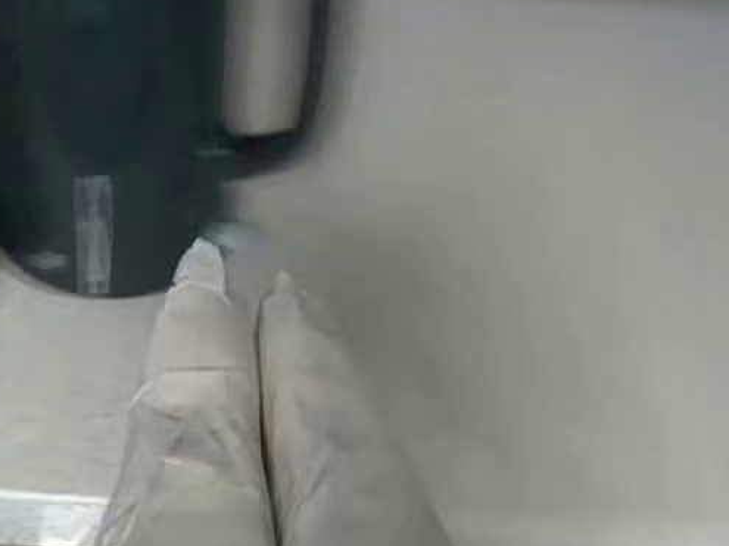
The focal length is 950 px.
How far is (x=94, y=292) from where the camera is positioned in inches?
19.17

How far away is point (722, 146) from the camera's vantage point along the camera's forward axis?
0.73 m

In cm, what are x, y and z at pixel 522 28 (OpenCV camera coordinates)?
(12.1, -19.6, 83.7)

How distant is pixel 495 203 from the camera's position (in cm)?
63.1

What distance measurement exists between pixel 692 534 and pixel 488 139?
12.83 inches

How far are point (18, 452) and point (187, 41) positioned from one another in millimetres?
198

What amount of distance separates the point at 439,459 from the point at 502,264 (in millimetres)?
164

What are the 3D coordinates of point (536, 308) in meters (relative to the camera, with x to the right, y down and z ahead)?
(0.092, 0.021, 0.553)

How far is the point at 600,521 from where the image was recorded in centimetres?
44.3

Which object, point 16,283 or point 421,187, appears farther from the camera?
point 421,187

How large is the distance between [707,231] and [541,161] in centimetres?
11.1

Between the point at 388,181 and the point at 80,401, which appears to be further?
the point at 388,181

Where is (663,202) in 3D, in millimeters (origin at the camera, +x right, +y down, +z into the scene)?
(184, -42, 659)

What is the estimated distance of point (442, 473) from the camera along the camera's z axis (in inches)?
17.54

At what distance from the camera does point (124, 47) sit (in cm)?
41.8

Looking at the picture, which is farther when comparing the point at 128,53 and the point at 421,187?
the point at 421,187

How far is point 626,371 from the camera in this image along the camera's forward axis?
524 mm

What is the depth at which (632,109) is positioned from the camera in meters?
0.75

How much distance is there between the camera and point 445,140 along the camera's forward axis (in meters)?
0.68

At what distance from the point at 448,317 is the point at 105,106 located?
0.22 m

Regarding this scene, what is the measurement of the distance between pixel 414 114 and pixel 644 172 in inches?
6.16
